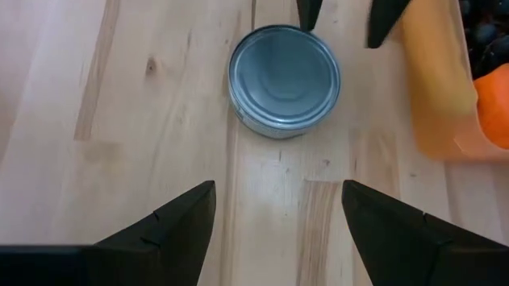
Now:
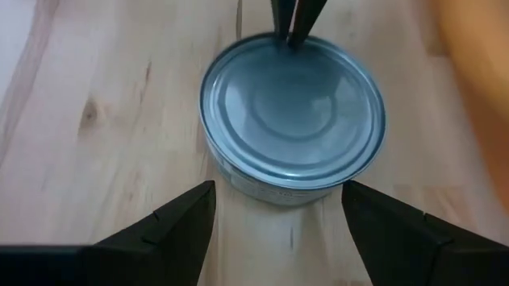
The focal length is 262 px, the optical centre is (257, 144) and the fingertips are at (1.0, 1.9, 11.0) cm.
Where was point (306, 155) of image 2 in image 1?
[290, 110]
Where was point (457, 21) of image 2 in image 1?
[411, 19]
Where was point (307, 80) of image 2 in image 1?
[296, 61]
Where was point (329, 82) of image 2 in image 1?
[311, 63]
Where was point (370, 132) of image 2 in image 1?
[331, 95]
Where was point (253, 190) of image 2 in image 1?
[257, 128]
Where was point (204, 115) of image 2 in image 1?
[230, 77]
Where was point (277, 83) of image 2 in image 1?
[277, 63]
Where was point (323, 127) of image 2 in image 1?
[303, 93]
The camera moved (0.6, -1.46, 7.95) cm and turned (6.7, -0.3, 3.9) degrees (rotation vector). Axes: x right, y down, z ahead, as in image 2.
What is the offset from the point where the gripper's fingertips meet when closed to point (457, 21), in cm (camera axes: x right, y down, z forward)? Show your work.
Match in image 1: (411, 19)
Lens distortion: small
Without the rotation = (411, 19) rotated by (-6.7, 0.3, -3.9) degrees = (398, 45)
Disparity in x = 398 − 457 = -59 px
Pixels from centre = 398 − 257 = 141 px
Depth = (focal length × move right − pixels from centre × move ahead) ÷ disparity = (262 × 0.6 − 141 × 7.95) ÷ (-59) = (157.2 − 1120.95) ÷ (-59) = -963.75 ÷ (-59) = 16.3 cm
Right of the camera ≈ 12.7 cm
Down from the camera ≈ -7.8 cm
From the fingertips = (right, down, depth) − fingertips = (12.7, -7.8, 16.3) − (1.0, 1.9, 11.0) = (11.7, -9.7, 5.3) cm
Between the fingers? no
